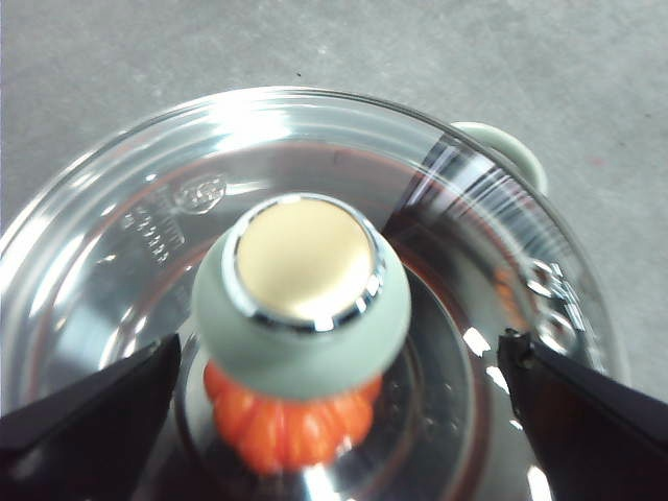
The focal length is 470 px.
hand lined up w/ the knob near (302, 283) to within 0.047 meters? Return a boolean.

true

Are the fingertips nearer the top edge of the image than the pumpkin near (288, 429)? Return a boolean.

true

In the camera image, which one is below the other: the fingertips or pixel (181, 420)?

pixel (181, 420)

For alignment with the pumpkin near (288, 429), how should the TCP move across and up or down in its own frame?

0.023 meters left, then 0.073 meters down

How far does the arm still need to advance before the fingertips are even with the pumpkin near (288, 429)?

about 0.051 meters

